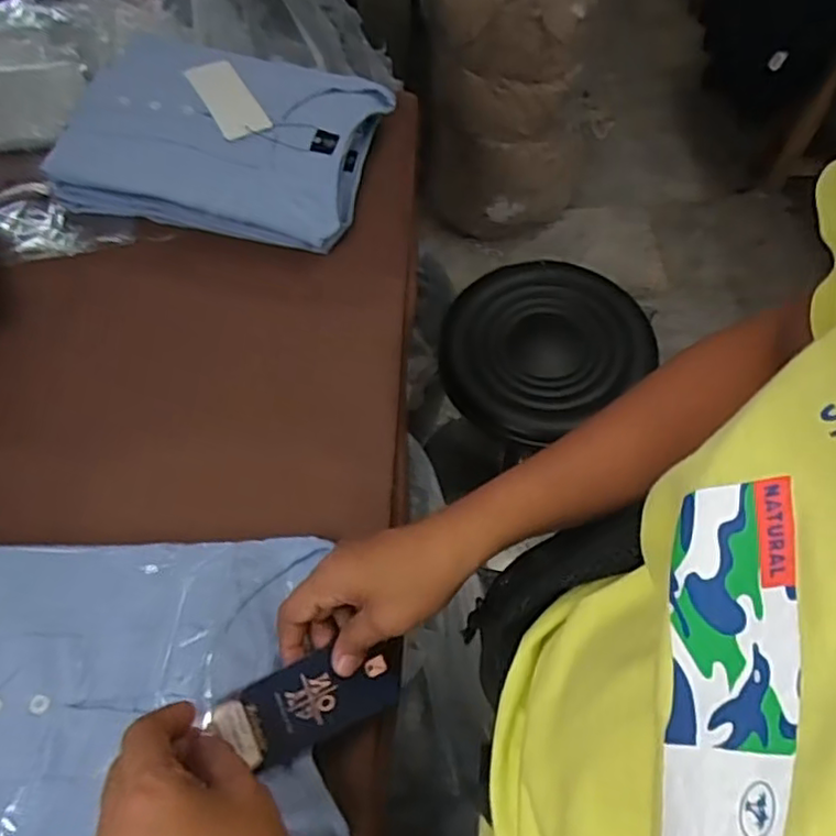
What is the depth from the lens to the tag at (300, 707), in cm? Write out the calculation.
Edges: (224, 740), (399, 644)
Actual size across the view ~ 11.7 cm
Apparent size = sqrt((399 - 224)**2 + (740 - 644)**2) = 200 px
Focal length ~ 680 px
Depth = focal length * actual size / apparent size = 680 * 11.7 / 200 = 39.8 cm
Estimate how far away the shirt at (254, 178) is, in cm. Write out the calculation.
Edges: (68, 120), (361, 181)
Actual size across the view ~ 29.1 cm
Apparent size = sqrt((361 - 68)**2 + (181 - 120)**2) = 299 px
Depth = focal length * actual size / apparent size = 680 * 29.1 / 299 = 66.2 cm
